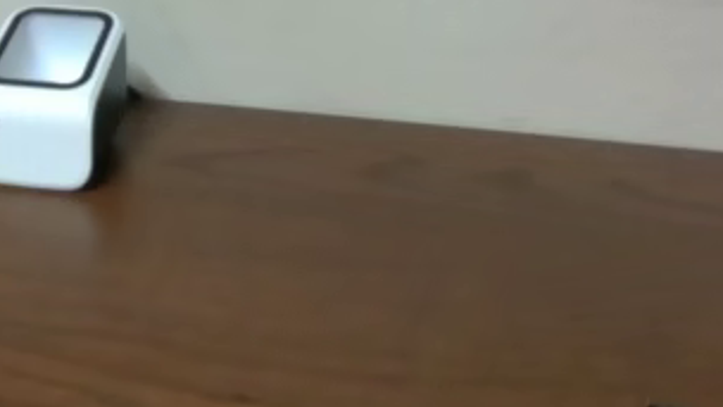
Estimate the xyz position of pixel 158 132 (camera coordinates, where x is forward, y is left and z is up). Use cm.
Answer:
(56.7, 15.4, 5.4)

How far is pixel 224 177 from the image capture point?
0.52 meters

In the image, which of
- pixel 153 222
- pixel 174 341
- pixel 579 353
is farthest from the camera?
pixel 153 222

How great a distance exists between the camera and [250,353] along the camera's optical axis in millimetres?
367

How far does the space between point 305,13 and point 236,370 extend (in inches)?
12.33

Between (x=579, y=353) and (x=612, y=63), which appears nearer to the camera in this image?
(x=579, y=353)

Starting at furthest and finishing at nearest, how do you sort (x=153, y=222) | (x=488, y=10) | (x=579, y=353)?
(x=488, y=10)
(x=153, y=222)
(x=579, y=353)

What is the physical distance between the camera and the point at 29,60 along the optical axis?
18.39 inches

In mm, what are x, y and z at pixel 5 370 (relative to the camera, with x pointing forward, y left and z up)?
(332, 163, -77)

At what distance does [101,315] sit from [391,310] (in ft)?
0.49

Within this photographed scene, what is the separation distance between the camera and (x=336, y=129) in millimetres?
602

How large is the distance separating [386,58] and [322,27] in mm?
54

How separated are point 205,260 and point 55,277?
8.4cm

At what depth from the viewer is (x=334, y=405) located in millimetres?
345

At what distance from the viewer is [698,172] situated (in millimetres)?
602

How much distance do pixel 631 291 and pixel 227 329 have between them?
0.23m

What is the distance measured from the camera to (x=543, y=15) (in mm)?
583

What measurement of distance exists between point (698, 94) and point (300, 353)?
0.39 meters

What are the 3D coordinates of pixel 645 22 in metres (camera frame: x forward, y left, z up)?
(0.588, -0.196, 0.128)

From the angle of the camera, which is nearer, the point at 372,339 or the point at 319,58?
the point at 372,339

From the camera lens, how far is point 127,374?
342 mm

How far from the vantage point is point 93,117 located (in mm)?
453

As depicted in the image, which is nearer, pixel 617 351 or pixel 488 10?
pixel 617 351
